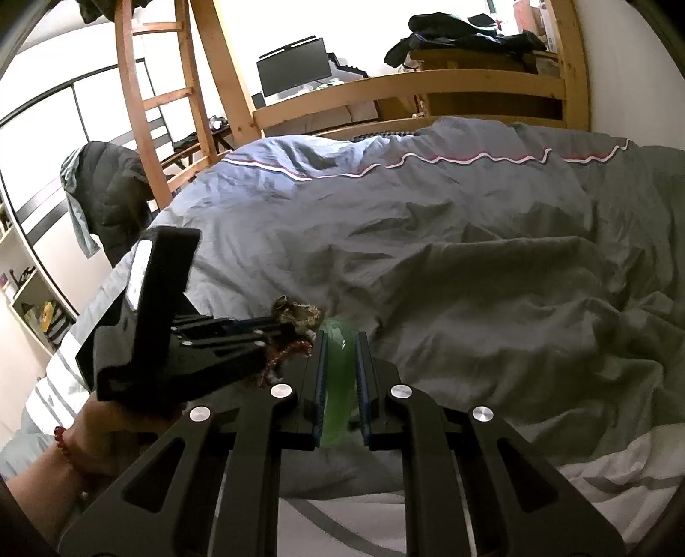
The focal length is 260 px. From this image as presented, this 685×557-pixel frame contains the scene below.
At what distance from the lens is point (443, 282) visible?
0.738 ft

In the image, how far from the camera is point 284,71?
1412 millimetres

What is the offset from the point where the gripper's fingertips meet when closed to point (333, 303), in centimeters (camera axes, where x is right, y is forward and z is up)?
(-1.0, 13.1, 1.0)

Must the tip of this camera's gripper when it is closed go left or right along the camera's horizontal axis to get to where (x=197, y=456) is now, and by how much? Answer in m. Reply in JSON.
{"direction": "left", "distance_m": 0.036}

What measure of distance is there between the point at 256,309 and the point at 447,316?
0.649 feet

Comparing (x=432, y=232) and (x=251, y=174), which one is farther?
(x=251, y=174)

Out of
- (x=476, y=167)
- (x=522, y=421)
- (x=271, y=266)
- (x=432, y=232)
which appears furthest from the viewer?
(x=476, y=167)

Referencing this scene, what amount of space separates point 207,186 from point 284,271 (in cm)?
32.3

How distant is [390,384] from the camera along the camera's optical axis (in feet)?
0.268

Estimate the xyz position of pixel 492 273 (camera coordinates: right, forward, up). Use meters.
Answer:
(0.136, 0.213, 0.004)

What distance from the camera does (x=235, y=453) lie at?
49mm

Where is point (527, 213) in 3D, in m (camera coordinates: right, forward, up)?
(0.214, 0.246, 0.074)

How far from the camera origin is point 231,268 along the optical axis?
33.3 cm

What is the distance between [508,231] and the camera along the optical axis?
244 millimetres

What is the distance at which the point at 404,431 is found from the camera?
0.063m

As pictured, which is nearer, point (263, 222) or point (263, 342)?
point (263, 342)

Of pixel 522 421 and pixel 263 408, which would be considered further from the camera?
pixel 522 421

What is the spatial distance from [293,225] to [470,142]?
13.69 inches

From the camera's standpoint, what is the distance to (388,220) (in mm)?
303

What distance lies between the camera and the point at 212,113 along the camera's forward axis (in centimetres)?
179.4

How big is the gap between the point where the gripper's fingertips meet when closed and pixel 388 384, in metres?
0.050

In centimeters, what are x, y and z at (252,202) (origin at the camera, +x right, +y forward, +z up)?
(-17.0, 46.7, 14.3)

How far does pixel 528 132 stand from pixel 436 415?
0.570 metres

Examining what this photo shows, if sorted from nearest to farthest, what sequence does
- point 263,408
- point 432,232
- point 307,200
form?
point 263,408
point 432,232
point 307,200

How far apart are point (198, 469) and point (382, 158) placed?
1.695 ft

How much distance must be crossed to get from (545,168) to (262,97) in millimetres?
1949

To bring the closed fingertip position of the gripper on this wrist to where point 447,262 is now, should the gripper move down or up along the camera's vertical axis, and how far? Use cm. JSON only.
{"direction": "up", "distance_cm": 5.0}
